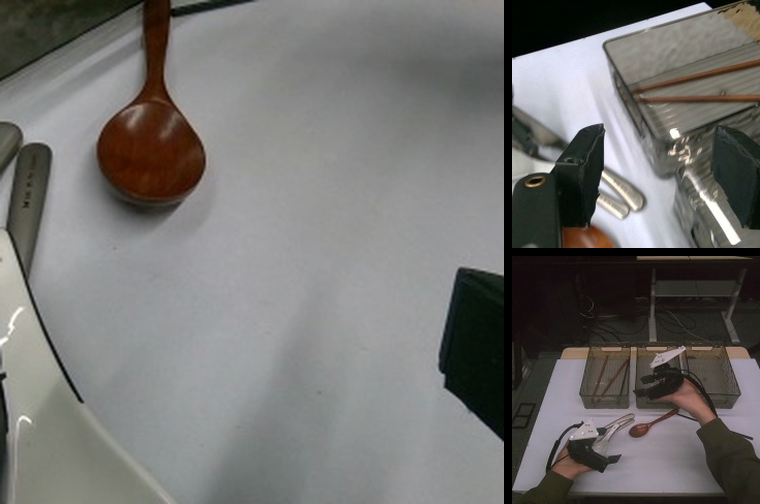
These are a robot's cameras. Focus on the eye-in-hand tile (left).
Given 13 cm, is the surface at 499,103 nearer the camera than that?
No.
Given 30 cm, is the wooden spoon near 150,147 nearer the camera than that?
Yes.
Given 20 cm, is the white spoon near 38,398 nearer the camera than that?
Yes.
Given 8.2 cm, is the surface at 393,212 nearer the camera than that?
No.
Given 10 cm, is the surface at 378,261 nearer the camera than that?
No.
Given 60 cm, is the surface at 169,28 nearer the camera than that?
Yes.
